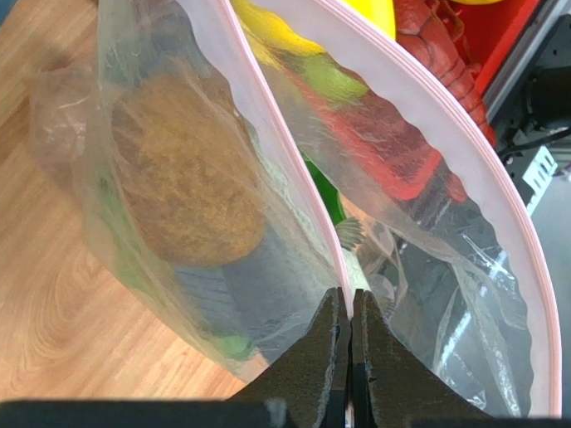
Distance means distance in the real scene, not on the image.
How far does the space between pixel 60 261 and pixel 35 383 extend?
8.5 centimetres

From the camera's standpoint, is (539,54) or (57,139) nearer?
(57,139)

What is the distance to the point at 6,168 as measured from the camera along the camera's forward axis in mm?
363

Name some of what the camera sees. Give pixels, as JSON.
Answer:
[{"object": "zipper", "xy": [415, 99]}, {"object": "zip-top bag", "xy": [189, 256]}, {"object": "brown round fruit", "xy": [187, 169]}]

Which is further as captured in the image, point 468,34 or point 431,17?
point 468,34

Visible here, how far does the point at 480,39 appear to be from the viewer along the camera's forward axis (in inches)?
17.61

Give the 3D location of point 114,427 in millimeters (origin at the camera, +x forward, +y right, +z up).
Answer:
(33, -10, -13)

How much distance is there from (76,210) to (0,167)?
0.167 feet

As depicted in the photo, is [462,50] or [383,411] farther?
[462,50]

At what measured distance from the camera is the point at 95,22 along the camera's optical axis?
0.375 metres

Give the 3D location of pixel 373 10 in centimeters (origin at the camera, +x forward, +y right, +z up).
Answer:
(32.9, 5.4, 12.4)

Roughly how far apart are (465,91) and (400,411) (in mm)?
359

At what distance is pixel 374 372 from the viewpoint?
87mm

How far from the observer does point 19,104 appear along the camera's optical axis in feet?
1.189

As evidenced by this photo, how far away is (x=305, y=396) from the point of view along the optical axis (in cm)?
7.7

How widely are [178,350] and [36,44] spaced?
0.764 ft

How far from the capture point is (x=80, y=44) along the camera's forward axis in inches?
14.69

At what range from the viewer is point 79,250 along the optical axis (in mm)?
387
